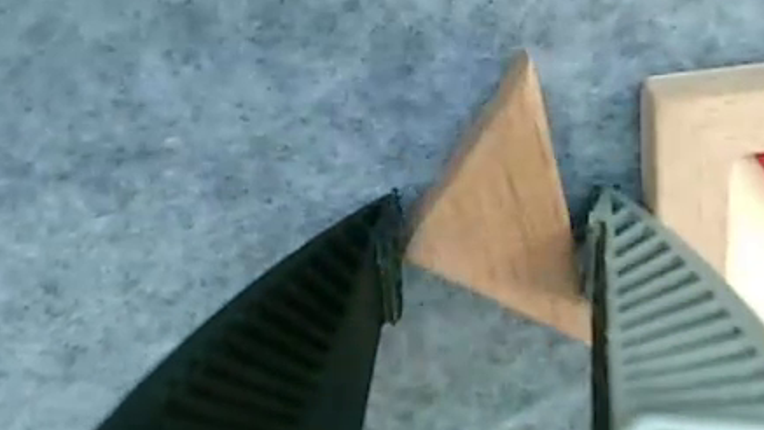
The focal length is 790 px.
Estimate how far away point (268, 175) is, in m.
0.12
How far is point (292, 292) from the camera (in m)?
0.10
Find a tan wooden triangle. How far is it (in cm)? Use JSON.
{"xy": [492, 233], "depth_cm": 11.7}
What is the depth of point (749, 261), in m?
0.12
